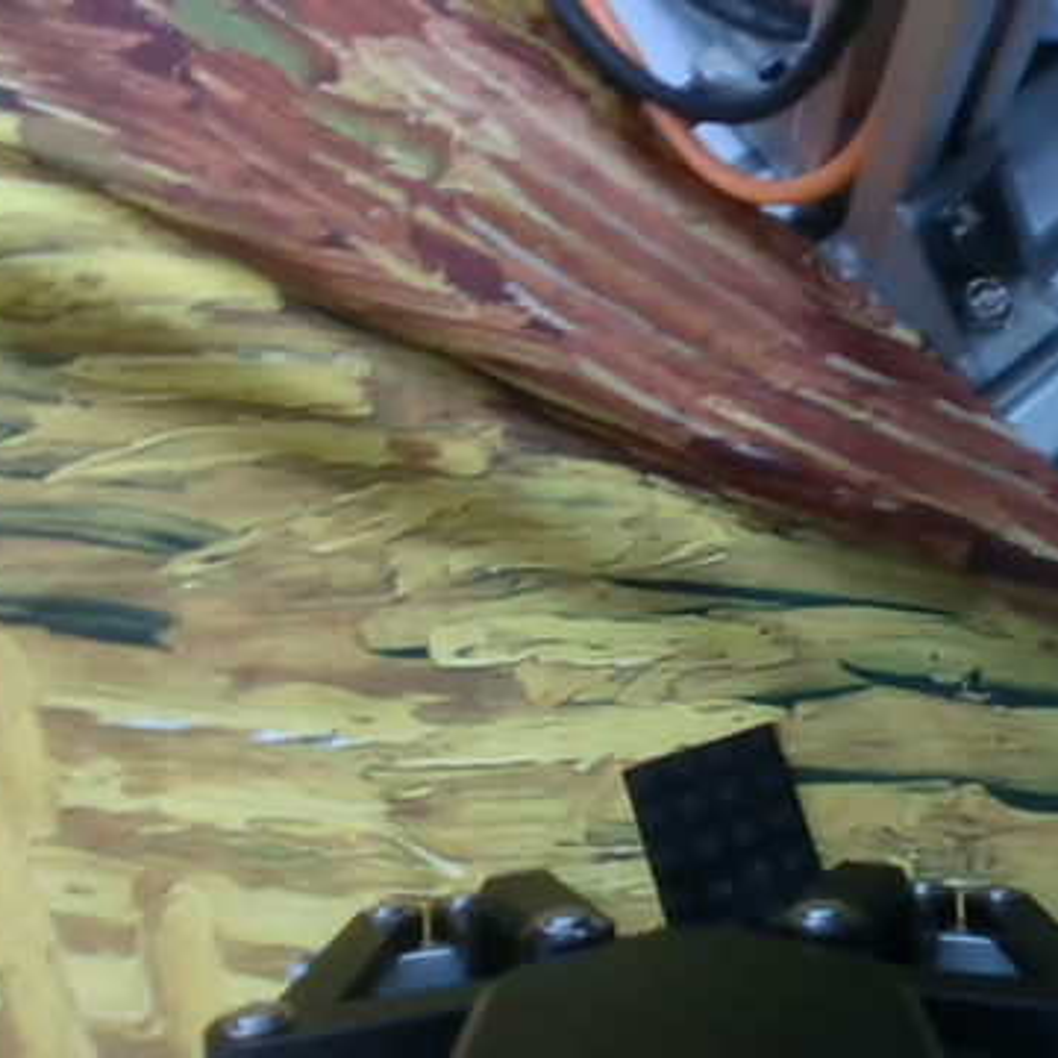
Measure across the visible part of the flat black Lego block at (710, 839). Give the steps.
Physical size ≈ 3.0 cm
Opposite edges: (648, 859), (803, 812)
Size in the image = √((803 - 648)² + (859 - 812)²) = 162 px
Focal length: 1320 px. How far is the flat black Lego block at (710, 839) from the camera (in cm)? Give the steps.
Depth = focal length · physical size / size in the image = 1320 · 3.0 / 162 = 24.4 cm
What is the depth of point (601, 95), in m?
0.291
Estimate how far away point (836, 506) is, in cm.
26.6
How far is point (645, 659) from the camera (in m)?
0.258
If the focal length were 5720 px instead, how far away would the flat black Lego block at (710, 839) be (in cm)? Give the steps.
Depth = focal length · physical size / size in the image = 5720 · 3.0 / 162 = 105.9 cm
